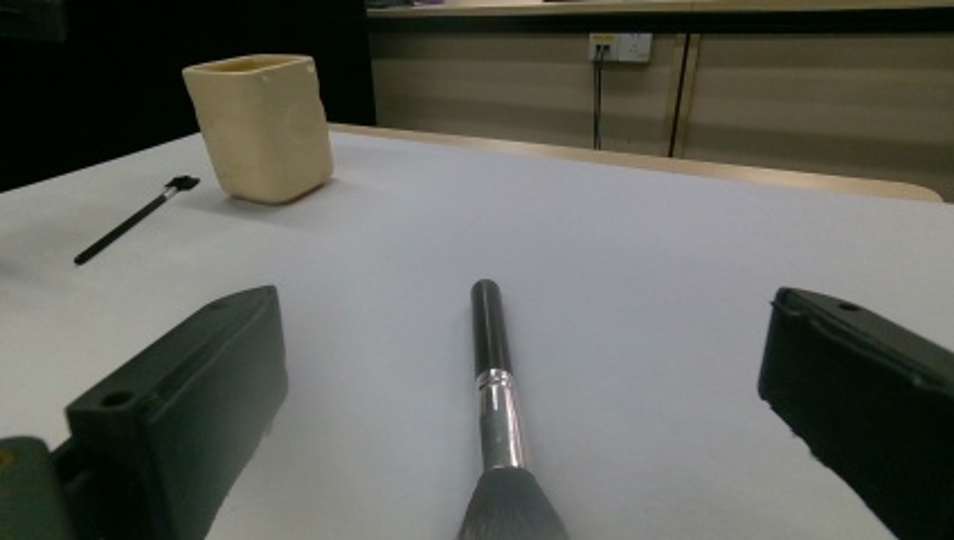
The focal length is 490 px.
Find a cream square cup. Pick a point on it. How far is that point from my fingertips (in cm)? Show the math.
Where the fingertips would meet: at (514, 297), depth ~ 11.2 cm
Cream square cup: at (253, 93), depth ~ 36.3 cm
Ahead = object depth - fingertip depth = 36.3 - 11.2 = 25.1 cm
Right of the fingertips ~ -17.5 cm
Down from the fingertips ~ -13.8 cm
Total distance = sqrt(ahead**2 + right**2 + down**2) = sqrt(25.1**2 + (-17.5)**2 + (-13.8)**2) = 33.6 cm
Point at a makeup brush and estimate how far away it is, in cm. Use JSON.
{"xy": [511, 514], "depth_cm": 14.6}
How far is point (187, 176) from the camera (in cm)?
48.4
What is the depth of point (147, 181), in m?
0.488
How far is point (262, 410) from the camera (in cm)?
8.0
